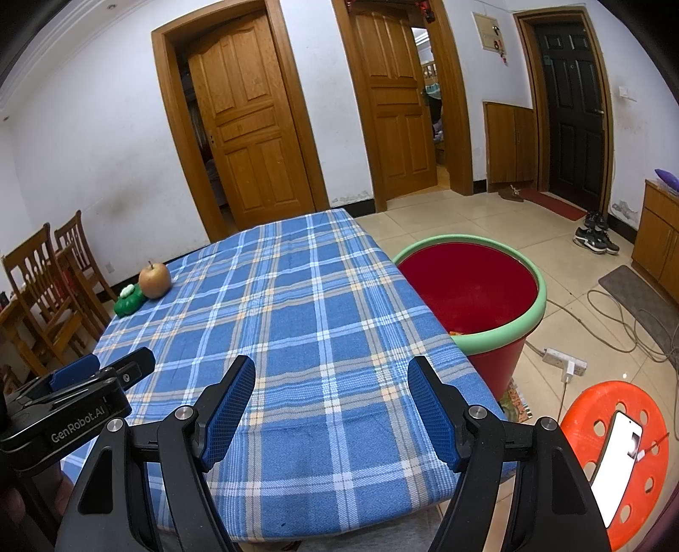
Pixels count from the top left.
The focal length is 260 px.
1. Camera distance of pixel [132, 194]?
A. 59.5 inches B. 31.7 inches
A. 59.5 inches
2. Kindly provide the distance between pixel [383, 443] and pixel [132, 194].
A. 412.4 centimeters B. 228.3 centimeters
B. 228.3 centimeters
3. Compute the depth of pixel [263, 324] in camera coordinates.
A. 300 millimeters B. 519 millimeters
A. 300 millimeters
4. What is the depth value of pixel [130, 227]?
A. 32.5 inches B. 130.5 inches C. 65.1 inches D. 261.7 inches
C. 65.1 inches
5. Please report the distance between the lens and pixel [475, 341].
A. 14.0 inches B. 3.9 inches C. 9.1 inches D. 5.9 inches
C. 9.1 inches
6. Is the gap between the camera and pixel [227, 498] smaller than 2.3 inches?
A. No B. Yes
A. No
